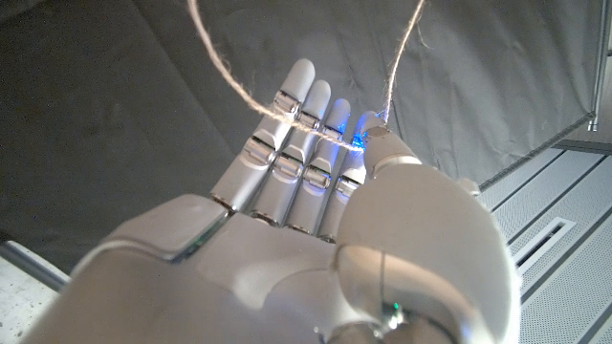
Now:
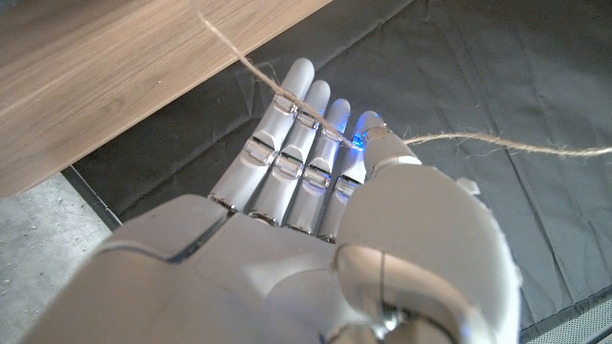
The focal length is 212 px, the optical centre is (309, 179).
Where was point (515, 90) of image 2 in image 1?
[403, 30]
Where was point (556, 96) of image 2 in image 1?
[430, 45]
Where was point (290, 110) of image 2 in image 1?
moved
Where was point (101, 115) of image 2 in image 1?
out of view
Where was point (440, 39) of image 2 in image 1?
out of view
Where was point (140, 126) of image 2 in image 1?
out of view
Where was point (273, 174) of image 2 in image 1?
moved
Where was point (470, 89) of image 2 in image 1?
[367, 18]
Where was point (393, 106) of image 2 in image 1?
[292, 16]
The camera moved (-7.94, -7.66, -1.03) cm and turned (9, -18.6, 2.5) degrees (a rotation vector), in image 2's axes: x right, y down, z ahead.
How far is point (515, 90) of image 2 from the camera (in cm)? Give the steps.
Same point in image 1: (403, 30)
Lens distortion: small, but non-square pixels can throw off triangulation
Estimated depth ≈ 43.2 cm
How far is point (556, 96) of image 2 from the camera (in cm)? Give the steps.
Same point in image 1: (430, 45)
Lens distortion: small, but non-square pixels can throw off triangulation
Estimated depth ≈ 43.7 cm
